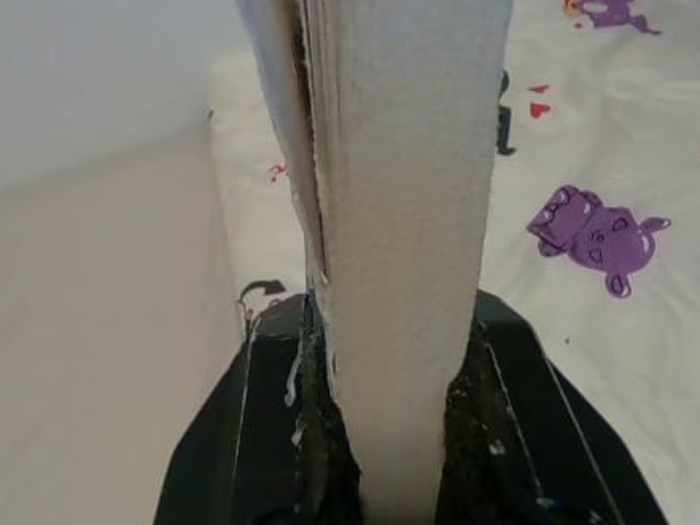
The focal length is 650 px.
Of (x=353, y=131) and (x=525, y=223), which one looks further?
(x=525, y=223)

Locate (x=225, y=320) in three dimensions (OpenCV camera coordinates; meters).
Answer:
(-0.114, 0.053, 0.589)

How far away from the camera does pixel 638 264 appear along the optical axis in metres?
0.507

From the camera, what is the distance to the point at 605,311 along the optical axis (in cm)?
48.0

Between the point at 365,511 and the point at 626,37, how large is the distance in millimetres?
800

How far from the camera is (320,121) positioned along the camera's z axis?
5.8 centimetres

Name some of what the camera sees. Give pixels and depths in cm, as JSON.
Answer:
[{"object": "pale grey book", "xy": [409, 131], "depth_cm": 5.7}]

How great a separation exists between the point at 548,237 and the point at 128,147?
54.9 centimetres

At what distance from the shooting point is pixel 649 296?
48.5 centimetres

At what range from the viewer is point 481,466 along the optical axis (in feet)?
0.204

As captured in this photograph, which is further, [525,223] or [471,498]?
[525,223]

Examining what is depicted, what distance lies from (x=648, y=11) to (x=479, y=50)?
2.791ft

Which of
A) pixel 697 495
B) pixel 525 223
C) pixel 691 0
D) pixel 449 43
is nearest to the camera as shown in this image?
pixel 449 43

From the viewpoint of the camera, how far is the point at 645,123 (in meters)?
0.633

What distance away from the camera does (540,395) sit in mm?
66

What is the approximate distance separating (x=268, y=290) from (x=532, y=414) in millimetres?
496

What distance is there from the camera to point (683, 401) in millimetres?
420

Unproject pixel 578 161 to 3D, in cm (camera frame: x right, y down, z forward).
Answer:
(20.8, -9.2, 60.5)
